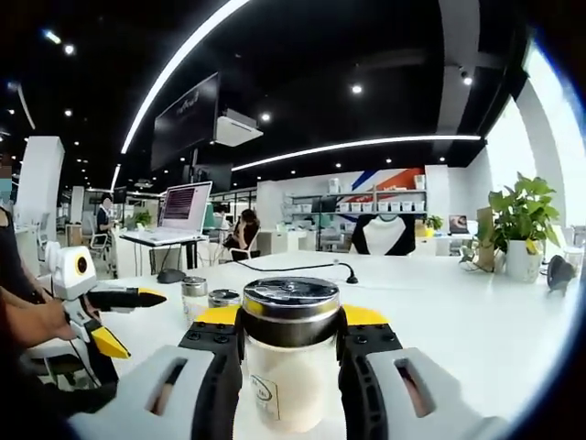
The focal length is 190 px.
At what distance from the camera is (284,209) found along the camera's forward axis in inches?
226.23

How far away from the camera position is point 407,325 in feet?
0.856

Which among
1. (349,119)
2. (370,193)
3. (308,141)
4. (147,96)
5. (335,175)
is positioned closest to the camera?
(147,96)

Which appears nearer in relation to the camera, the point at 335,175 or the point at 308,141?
the point at 308,141

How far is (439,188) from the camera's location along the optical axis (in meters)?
3.738

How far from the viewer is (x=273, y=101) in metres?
2.825

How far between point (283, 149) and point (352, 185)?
85.71 inches

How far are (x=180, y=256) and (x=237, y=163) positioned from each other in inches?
181.91

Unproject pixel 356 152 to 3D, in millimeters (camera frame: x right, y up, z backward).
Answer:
(1736, 1789, -4745)

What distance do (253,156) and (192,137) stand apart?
458.6 centimetres

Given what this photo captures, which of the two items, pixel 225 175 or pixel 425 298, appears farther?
pixel 225 175

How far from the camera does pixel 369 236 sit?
1221 mm

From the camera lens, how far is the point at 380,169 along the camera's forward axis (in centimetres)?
485.7

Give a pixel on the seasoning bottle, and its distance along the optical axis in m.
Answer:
(291,362), 0.078 m

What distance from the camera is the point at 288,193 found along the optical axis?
5.742 metres

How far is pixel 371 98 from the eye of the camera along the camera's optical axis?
2507 millimetres

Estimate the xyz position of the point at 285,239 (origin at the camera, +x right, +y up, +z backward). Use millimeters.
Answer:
(-117, -369, -3572)

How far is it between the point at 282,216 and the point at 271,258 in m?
4.778
